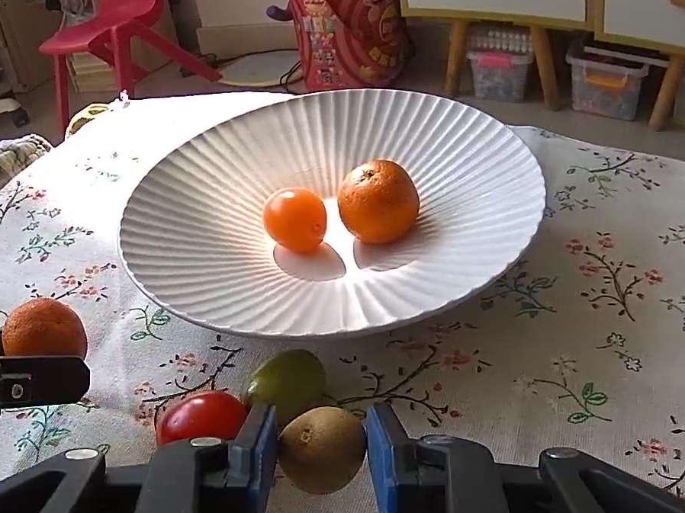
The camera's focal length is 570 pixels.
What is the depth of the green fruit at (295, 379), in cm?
22.2
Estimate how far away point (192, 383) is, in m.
0.239
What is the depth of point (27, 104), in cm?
166.3
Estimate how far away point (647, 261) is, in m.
0.259
